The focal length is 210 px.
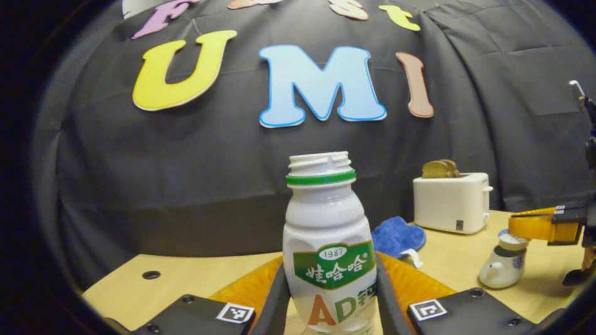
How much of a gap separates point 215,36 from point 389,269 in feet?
2.50

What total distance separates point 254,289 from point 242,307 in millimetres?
22

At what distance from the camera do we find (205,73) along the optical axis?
47.3 centimetres

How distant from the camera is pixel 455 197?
379 millimetres

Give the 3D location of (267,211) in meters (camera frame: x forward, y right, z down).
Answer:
(0.480, -0.077, 0.121)

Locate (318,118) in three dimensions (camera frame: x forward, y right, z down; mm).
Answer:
(506, 51, -146)

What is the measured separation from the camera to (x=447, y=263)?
0.786 feet

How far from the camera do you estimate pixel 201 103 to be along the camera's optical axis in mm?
480

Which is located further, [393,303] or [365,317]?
[365,317]

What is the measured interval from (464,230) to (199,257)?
2.268 ft

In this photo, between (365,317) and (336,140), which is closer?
(365,317)

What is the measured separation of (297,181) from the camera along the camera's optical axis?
100 millimetres

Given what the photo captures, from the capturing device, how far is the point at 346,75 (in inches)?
20.76

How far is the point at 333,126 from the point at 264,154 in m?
0.20

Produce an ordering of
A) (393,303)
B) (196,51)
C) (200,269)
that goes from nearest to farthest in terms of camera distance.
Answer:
1. (393,303)
2. (200,269)
3. (196,51)

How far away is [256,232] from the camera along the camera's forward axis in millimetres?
475

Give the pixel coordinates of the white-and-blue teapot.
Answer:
(502, 269)

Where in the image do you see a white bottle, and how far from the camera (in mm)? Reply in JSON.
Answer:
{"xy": [327, 253], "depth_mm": 90}

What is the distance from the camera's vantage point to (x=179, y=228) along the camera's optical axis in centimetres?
46.0
